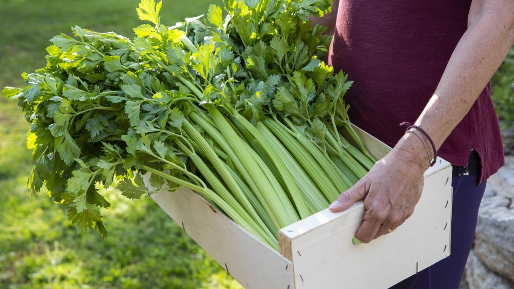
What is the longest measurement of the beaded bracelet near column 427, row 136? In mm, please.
73
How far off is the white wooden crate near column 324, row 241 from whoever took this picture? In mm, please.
973
